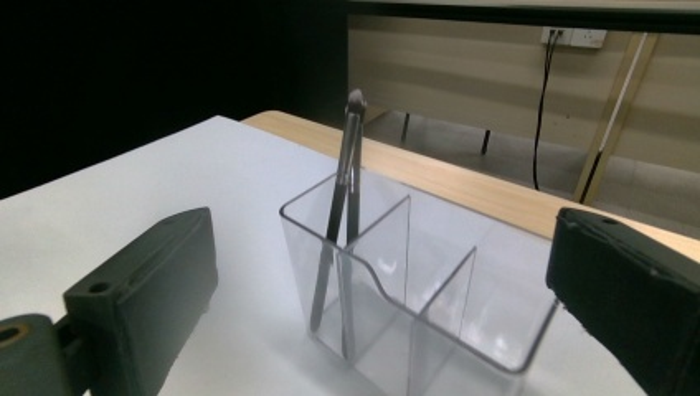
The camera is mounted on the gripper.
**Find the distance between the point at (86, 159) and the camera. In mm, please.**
706 millimetres

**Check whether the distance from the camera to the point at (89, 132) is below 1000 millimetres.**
yes

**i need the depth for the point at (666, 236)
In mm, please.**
317 millimetres

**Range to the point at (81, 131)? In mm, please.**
686 millimetres

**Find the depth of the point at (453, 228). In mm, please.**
186 millimetres

